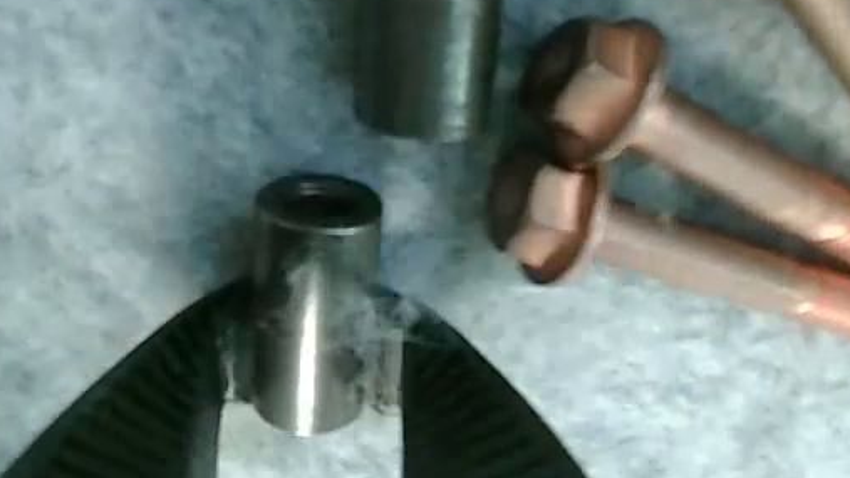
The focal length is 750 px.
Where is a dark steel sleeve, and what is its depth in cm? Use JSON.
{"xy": [314, 265], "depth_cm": 9.6}
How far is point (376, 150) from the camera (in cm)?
10.8
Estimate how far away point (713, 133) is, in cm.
9.7
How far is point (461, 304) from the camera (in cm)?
11.8
